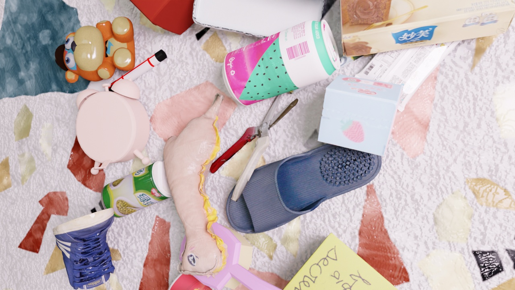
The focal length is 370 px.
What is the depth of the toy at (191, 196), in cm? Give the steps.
Endpoints: (215, 95), (219, 271)
Physical size: about 27.5 cm
Size in the image = sqrt((219 - 215)^2 + (271 - 95)^2) = 176 px
Depth = focal length * physical size / size in the image = 370 * 27.5 / 176 = 57.8 cm
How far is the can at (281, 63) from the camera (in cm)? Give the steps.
Endpoints: (225, 84), (335, 42)
Physical size: about 17.9 cm
Size in the image = sqrt((335 - 225)^2 + (84 - 42)^2) = 118 px
Depth = focal length * physical size / size in the image = 370 * 17.9 / 118 = 56.1 cm
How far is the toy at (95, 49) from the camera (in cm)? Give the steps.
Endpoints: (56, 62), (134, 42)
Physical size: about 15.2 cm
Size in the image = sqrt((134 - 56)^2 + (62 - 42)^2) = 81 px
Depth = focal length * physical size / size in the image = 370 * 15.2 / 81 = 69.4 cm
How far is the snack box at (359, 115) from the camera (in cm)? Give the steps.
Endpoints: (323, 103), (394, 119)
Physical size: about 10.2 cm
Size in the image = sqrt((394 - 323)^2 + (119 - 103)^2) = 73 px
Depth = focal length * physical size / size in the image = 370 * 10.2 / 73 = 51.7 cm
